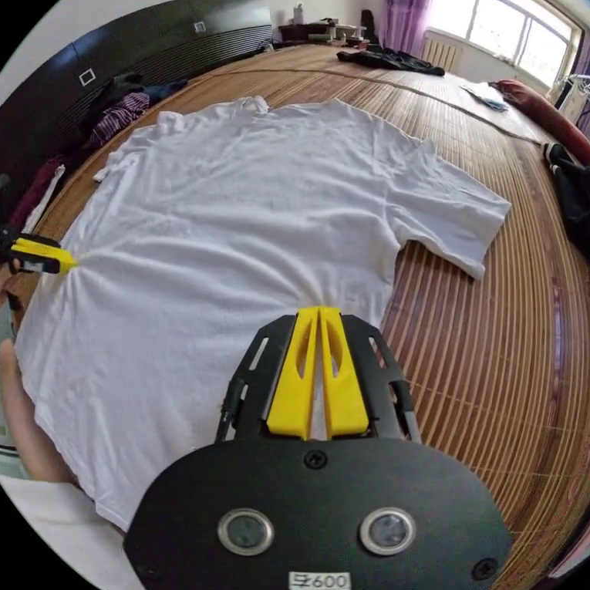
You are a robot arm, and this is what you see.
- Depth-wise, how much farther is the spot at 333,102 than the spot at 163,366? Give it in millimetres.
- 190 mm
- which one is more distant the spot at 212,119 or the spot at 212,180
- The spot at 212,119
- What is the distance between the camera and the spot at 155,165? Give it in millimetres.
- 386 mm
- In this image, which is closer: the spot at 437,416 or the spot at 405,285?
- The spot at 437,416
